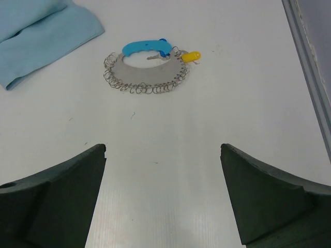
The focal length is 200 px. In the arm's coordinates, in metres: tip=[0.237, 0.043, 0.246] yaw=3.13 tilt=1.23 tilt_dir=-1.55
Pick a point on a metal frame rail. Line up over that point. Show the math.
Metal frame rail: at (308, 67)
Going straight down, the gripper lands at: (175, 177)
Offset right in the picture: about 0.292 m
Offset up in the picture: about 0.225 m
Picture right, in the arm's axes = (cos(yaw), sin(yaw)) = (cos(3.13), sin(3.13)) = (-1.000, 0.012)
Picture up, in the arm's axes = (-sin(yaw), cos(yaw)) = (-0.012, -1.000)
Move = offset right * picture right + offset up * picture up = 0.292 * (-1.000, 0.012) + 0.225 * (-0.012, -1.000) = (-0.295, -0.221) m
Goal = tip + move = (0.237, 0.043) + (-0.295, -0.221) = (-0.058, -0.178) m
Distance to move = sqrt((-0.295)^2 + (-0.221)^2) = 0.369 m
Lined up before moving (within 0.02 m)? 0.369 >= 0.02, so no
